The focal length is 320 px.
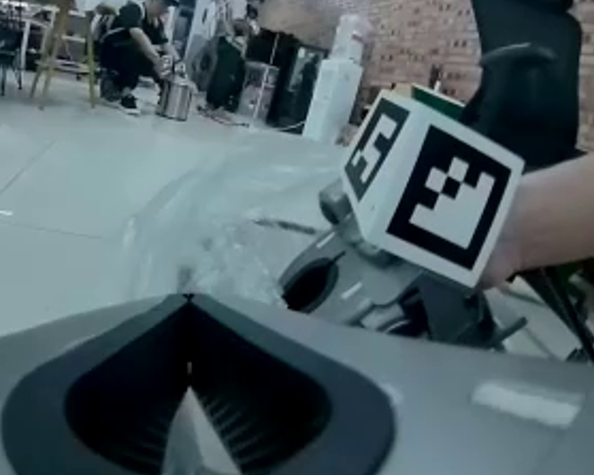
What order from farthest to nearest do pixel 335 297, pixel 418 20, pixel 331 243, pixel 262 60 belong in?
pixel 262 60 > pixel 418 20 > pixel 331 243 > pixel 335 297

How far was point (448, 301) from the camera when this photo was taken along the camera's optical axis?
16.0 cm

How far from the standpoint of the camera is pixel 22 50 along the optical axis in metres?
2.590

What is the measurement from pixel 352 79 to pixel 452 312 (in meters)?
3.036

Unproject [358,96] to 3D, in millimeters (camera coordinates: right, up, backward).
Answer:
(657, 1323, -3021)

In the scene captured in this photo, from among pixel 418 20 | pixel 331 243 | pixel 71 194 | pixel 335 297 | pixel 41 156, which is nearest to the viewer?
pixel 335 297

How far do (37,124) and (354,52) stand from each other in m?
2.697

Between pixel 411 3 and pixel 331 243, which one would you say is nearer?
pixel 331 243

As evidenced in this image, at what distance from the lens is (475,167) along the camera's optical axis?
0.478 feet

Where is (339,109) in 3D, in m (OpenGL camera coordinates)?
(0.435, 1.146, -2.884)

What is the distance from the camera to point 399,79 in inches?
102.88

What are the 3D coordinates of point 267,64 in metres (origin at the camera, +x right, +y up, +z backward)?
(-0.298, 2.248, -3.853)

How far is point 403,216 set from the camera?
0.479 ft

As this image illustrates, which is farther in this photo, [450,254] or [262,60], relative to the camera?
[262,60]

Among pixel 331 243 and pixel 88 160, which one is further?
pixel 88 160

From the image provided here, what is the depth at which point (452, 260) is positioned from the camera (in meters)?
0.152

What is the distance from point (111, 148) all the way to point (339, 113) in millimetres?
2240

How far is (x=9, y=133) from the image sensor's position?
89.1cm

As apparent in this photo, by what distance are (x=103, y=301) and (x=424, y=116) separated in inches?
20.73

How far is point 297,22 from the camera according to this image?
13.241 feet

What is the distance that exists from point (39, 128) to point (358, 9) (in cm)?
330.8

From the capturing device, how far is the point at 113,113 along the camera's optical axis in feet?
5.955

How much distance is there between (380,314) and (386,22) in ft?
10.850
